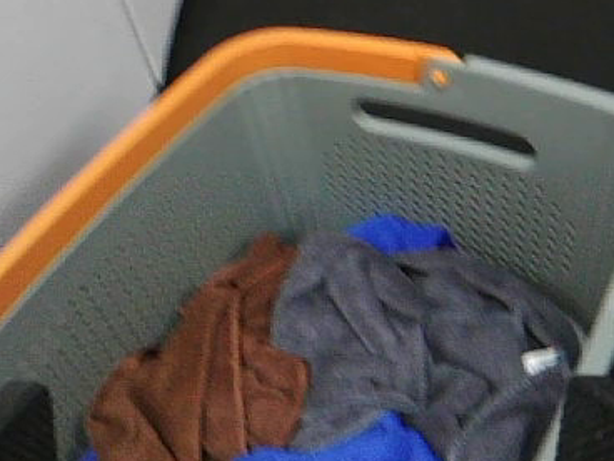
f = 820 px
The along-axis distance from the fingertips to the white tag works out to 29.5 centimeters.
